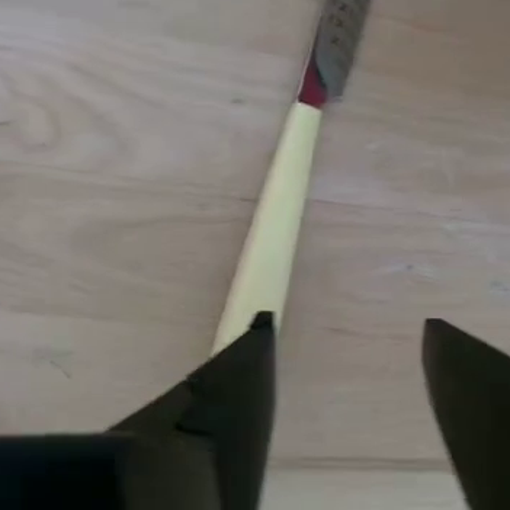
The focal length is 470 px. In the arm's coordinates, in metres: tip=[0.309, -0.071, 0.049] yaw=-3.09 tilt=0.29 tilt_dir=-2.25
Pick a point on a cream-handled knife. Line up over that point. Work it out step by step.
Cream-handled knife: at (263, 269)
Going straight down, the gripper lands at: (300, 284)
Error right in the picture ≈ -0.014 m
Error up in the picture ≈ 0.007 m
Picture right, in the arm's axes = (cos(yaw), sin(yaw)) = (cos(-3.09), sin(-3.09)) = (-0.999, -0.052)
Picture up, in the arm's axes = (-sin(yaw), cos(yaw)) = (0.052, -0.999)
Move = error right · picture right + error up · picture up = -0.014 · (-0.999, -0.052) + 0.007 · (0.052, -0.999) = (0.014, -0.006) m
New position = tip + move = (0.309, -0.071) + (0.014, -0.006) = (0.323, -0.077) m
Length of the move = √(0.014² + (-0.006)²) = 0.015 m
Already lined up (within 0.02 m)? 0.015 < 0.02, so yes
